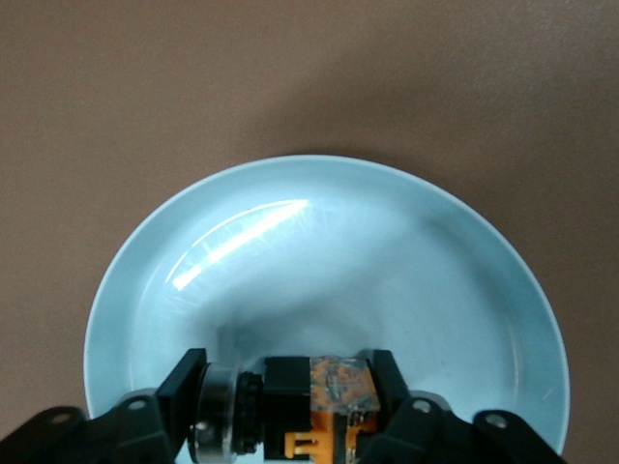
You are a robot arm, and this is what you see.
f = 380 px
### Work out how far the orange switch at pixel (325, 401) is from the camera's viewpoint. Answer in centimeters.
12.6 centimeters

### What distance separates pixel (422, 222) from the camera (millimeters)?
137 millimeters

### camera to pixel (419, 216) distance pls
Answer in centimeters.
13.7 centimeters

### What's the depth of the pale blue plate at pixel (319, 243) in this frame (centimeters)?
14.5 centimeters

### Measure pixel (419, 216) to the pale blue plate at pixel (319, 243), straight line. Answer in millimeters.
38 millimeters

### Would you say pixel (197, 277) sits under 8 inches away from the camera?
yes

